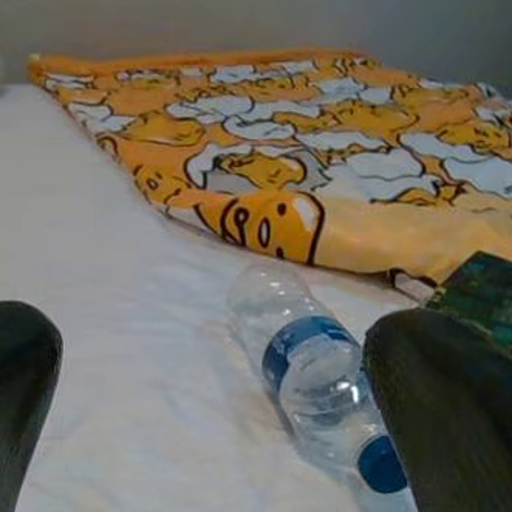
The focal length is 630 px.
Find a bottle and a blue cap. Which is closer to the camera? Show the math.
Bottle: at (307, 356), depth ≈ 38.5 cm
Blue cap: at (379, 464), depth ≈ 32.9 cm
Depths: 32.9 < 38.5
Closer to the camera: blue cap
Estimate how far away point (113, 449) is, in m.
0.384
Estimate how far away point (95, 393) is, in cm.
42.8
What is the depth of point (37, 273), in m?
0.573
